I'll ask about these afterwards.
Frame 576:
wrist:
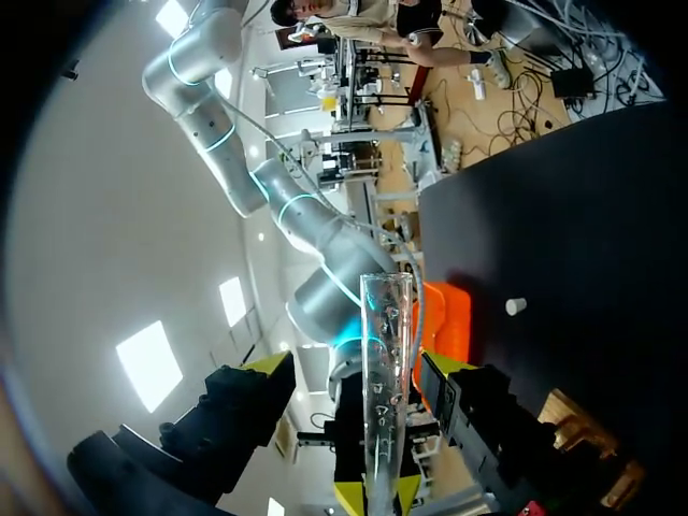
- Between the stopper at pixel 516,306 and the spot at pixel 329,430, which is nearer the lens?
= spot at pixel 329,430
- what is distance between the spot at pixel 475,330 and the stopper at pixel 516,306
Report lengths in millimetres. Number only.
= 167
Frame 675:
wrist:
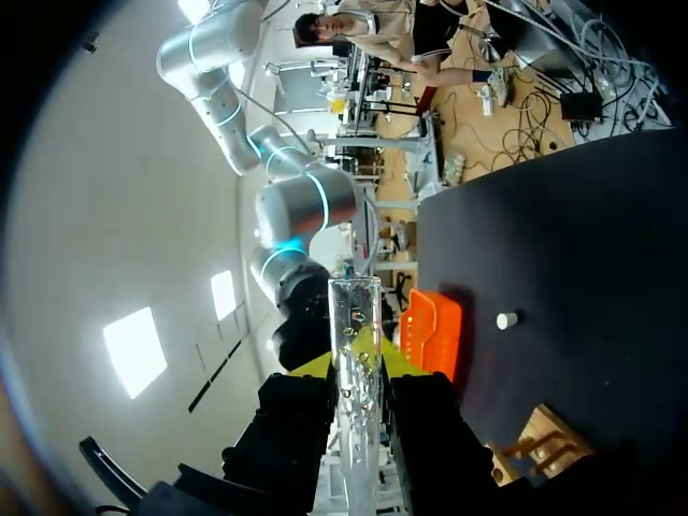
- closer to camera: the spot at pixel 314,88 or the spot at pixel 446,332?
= spot at pixel 446,332
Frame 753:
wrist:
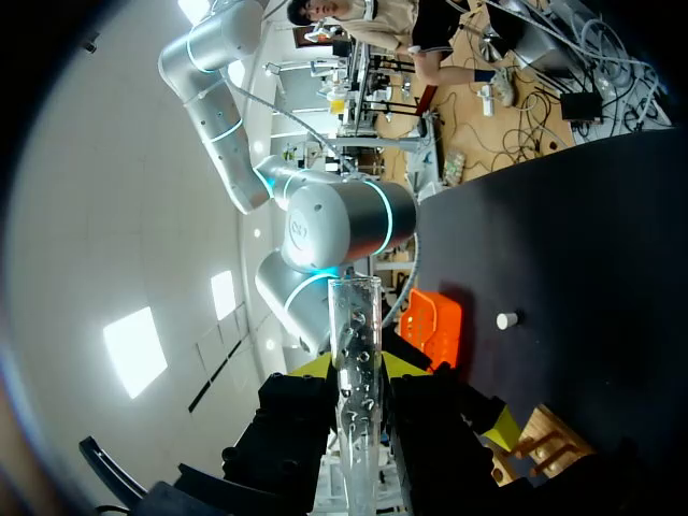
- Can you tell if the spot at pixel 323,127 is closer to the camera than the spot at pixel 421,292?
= No.
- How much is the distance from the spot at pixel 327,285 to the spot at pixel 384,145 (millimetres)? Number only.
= 2238
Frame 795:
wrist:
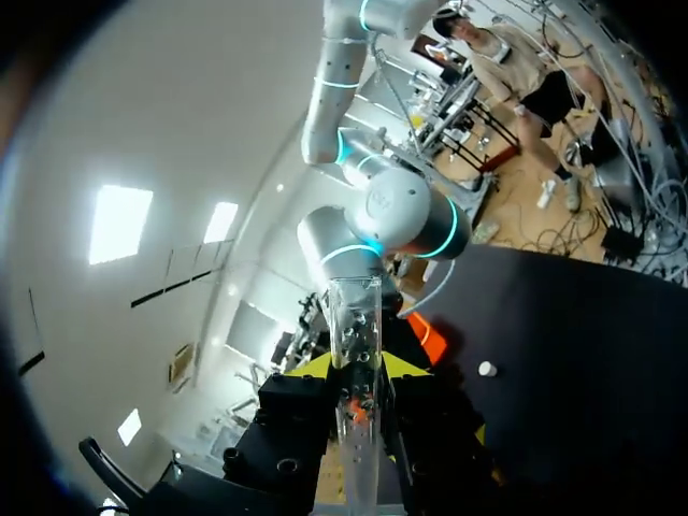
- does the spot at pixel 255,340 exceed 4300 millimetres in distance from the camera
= Yes.
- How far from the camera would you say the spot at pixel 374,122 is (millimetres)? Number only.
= 4872
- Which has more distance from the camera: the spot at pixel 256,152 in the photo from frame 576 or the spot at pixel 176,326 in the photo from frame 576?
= spot at pixel 256,152 in the photo from frame 576
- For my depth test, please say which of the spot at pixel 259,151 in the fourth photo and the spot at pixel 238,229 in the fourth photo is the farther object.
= spot at pixel 238,229 in the fourth photo
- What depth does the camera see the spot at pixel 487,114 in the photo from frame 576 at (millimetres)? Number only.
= 1011
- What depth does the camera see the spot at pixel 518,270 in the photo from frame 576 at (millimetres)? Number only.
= 262
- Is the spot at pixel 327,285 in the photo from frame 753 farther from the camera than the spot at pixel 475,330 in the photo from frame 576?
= No.
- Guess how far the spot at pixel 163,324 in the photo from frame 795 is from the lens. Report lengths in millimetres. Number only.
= 2178
